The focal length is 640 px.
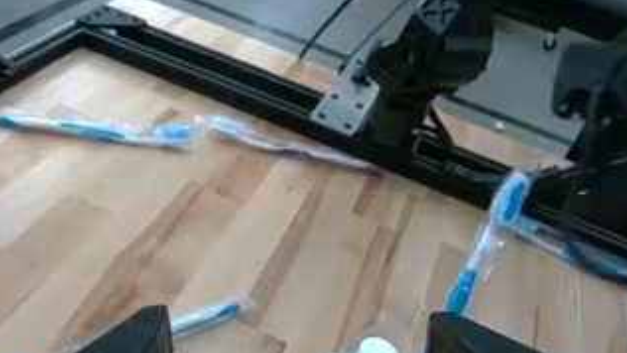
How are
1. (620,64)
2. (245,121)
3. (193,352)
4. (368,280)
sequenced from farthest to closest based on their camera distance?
(245,121)
(368,280)
(620,64)
(193,352)

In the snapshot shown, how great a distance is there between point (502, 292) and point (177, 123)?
350 mm

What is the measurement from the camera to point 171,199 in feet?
1.820

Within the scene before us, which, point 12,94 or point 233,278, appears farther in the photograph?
point 12,94

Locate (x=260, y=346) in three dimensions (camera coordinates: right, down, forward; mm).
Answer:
(-38, 122, 454)

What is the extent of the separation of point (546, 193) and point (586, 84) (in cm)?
20.8

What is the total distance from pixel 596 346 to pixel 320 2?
305.1cm

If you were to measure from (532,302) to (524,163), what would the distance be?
23.3cm

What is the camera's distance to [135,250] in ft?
1.618

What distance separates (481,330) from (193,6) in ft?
9.986

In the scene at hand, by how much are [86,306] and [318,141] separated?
0.330 metres

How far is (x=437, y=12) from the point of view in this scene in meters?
0.602

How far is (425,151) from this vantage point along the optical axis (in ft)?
2.341

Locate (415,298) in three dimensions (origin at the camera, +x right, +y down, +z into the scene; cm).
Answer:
(8.3, 10.2, 54.1)

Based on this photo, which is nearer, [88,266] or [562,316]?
[88,266]

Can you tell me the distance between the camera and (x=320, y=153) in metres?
0.669

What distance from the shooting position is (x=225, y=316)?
46.0 cm

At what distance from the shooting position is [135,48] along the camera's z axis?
2.379 feet

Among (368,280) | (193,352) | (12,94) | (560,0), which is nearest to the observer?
(193,352)

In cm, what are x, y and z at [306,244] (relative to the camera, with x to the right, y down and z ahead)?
(-0.7, 5.9, 55.6)

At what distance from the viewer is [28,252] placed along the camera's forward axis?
45.9 cm

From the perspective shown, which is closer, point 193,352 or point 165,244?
point 193,352

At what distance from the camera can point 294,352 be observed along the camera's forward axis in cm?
45.7
